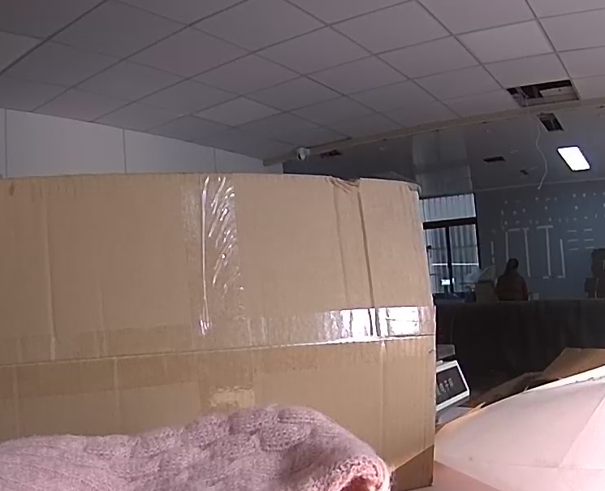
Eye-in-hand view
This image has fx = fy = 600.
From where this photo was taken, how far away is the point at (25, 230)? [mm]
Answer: 410 millimetres
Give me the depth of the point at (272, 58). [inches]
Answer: 157.5 inches
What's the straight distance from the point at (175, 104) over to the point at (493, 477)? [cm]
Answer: 451.4 centimetres
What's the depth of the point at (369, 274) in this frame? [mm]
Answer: 517 millimetres
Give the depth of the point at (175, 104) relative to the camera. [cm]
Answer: 463.0 centimetres
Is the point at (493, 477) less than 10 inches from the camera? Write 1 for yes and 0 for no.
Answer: 0
